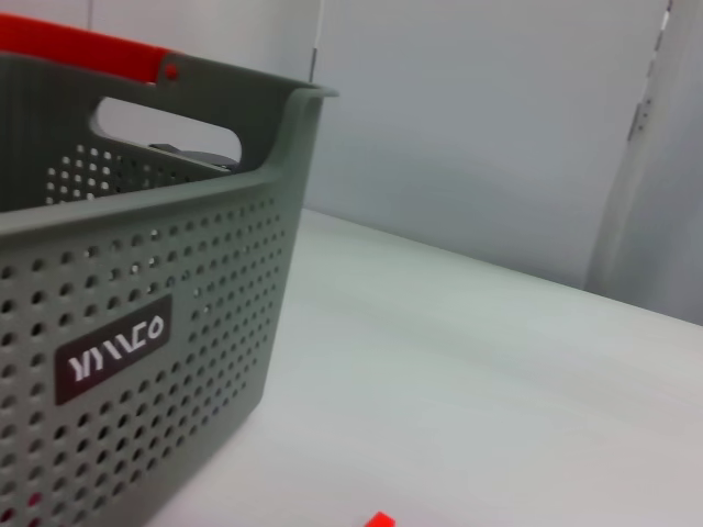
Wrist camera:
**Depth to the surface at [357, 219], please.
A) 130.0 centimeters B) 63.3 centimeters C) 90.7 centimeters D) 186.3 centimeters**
C)

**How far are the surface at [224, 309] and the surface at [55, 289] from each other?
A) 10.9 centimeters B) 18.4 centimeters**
A)

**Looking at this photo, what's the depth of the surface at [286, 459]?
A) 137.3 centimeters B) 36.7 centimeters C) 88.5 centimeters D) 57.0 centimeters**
B)

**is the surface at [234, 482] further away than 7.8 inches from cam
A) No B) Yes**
B)

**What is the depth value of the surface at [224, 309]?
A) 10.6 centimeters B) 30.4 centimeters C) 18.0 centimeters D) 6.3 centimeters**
B)

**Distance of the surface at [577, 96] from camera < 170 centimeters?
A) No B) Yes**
B)

